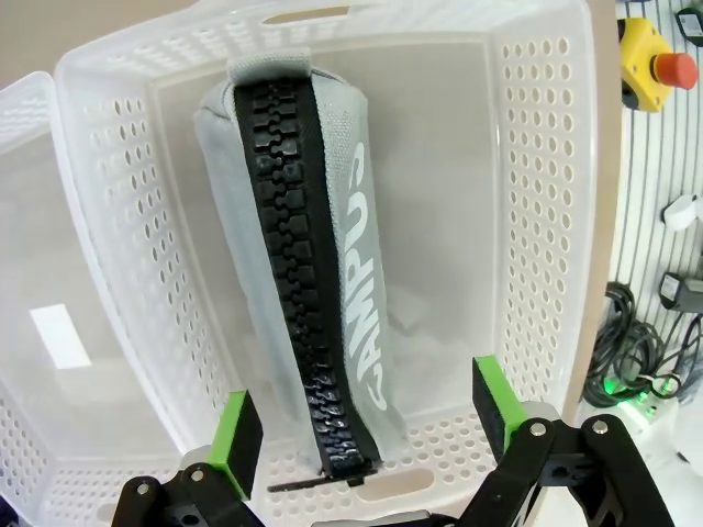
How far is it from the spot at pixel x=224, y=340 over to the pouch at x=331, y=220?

13.0 centimeters

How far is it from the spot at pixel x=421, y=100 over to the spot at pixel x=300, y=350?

14.5 centimeters

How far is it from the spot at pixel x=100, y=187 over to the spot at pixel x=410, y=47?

16.6 centimeters

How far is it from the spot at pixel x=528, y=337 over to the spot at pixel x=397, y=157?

13.9 centimeters

